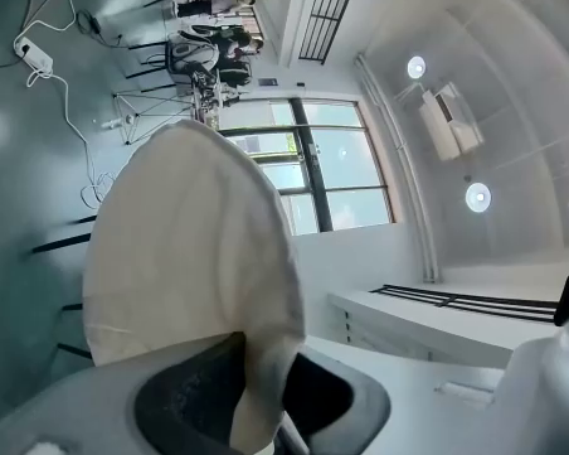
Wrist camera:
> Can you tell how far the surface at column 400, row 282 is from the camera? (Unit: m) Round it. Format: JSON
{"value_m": 3.77}
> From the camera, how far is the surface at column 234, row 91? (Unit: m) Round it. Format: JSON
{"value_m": 3.51}
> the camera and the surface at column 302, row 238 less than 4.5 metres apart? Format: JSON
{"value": true}
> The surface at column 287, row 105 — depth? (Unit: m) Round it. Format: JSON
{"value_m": 4.27}
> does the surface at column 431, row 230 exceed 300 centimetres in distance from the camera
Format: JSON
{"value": true}
